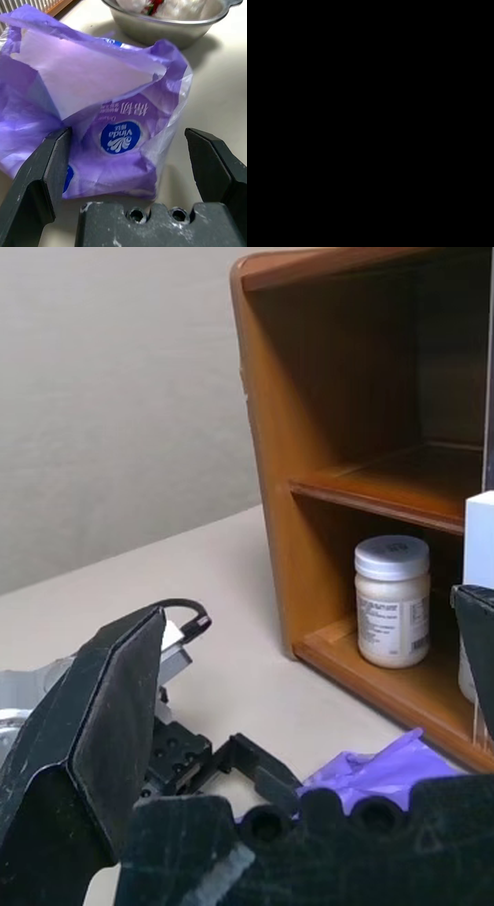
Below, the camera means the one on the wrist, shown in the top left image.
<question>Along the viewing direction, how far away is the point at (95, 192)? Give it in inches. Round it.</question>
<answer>4</answer>
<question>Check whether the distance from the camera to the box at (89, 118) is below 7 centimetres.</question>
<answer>No.</answer>
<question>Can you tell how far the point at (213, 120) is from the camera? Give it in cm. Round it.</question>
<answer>15</answer>
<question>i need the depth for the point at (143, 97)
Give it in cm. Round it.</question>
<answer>12</answer>
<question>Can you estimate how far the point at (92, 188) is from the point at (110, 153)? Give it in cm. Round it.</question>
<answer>2</answer>
